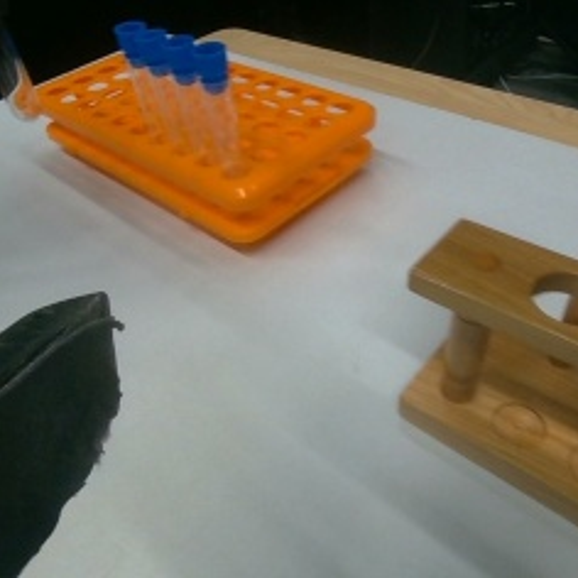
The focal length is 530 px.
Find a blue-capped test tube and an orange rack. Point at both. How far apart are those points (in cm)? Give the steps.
Blue-capped test tube: pixel (219, 116), depth ≈ 26.3 cm
Orange rack: pixel (304, 126), depth ≈ 33.0 cm
Gap in the image plane ≈ 4.3 cm
Depth gap = 33.0 - 26.3 = 6.7 cm
Total distance = √(gap in the image plane² + depth gap²) = √(4.3² + 6.7²) = 8.0 cm
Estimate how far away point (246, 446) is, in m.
0.223
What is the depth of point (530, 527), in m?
0.191
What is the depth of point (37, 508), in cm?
6.7
